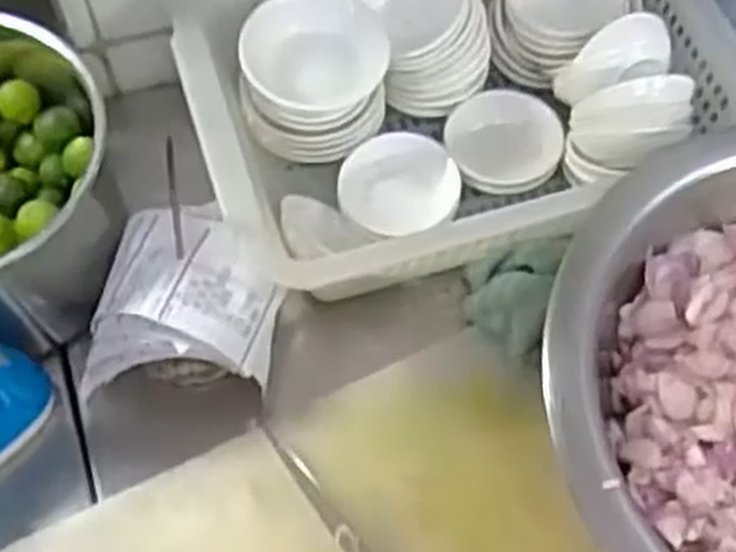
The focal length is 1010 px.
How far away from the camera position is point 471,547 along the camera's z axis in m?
0.52

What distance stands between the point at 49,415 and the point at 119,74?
0.777 ft

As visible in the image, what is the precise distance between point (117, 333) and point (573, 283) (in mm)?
238

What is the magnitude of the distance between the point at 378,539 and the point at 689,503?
15.9 cm

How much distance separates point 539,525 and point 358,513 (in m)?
0.10

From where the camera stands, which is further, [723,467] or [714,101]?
[714,101]

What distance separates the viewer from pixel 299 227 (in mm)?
581

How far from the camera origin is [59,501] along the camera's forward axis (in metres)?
0.60

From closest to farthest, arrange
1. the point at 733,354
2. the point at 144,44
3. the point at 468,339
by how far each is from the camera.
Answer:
the point at 733,354
the point at 468,339
the point at 144,44

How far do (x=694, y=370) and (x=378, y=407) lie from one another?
175 millimetres

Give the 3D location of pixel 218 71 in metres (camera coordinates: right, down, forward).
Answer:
(-0.085, -0.116, 0.581)

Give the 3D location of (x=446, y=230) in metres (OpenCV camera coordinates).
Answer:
(0.044, -0.025, 0.558)

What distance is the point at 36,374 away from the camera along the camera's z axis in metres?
0.55

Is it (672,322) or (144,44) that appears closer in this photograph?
(672,322)

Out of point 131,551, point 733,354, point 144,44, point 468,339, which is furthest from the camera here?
point 144,44

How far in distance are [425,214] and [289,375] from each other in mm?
129

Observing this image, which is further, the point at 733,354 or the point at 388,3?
the point at 388,3

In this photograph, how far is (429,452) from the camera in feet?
1.80

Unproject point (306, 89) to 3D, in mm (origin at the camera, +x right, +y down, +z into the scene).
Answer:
(-36, -112, 610)

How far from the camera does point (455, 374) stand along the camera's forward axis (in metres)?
0.58

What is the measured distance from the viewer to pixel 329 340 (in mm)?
613

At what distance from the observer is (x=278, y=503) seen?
1.748 feet

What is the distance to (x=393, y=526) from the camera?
0.53m
